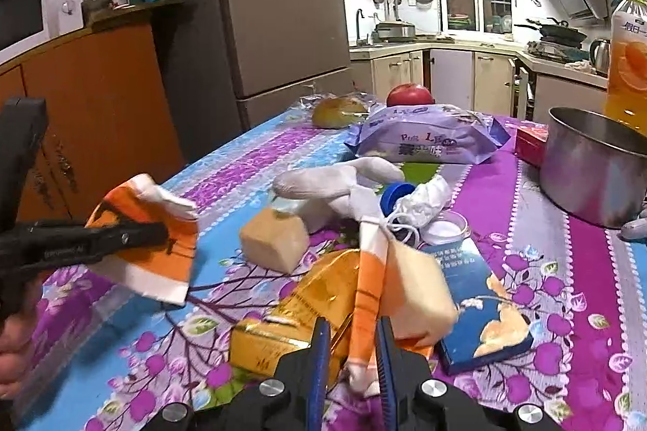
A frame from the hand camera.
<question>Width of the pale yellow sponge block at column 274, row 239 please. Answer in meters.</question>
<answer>0.055 meters</answer>
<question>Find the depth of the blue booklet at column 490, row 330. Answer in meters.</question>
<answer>0.170 meters</answer>
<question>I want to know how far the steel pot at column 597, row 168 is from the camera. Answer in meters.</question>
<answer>0.231 meters</answer>
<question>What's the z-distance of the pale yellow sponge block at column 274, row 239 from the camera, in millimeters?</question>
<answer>232 millimeters</answer>
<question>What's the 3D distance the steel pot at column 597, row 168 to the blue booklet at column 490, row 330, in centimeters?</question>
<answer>20.4 centimeters</answer>
